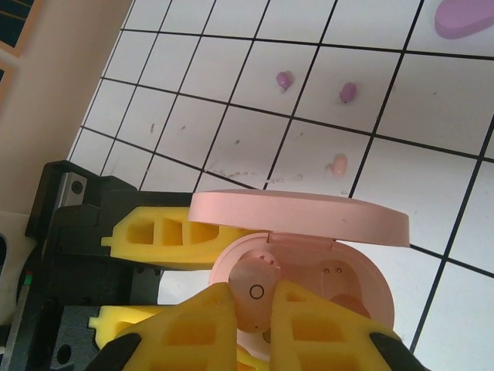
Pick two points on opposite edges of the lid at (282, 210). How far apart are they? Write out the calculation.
Actual span ≈ 5.4 cm
Endpoints: (192, 200), (409, 226)
Apparent span = √((409 - 192)² + (226 - 200)²) = 219 px
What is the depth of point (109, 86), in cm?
55.9
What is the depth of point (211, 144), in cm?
42.7
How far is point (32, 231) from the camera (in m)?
0.120
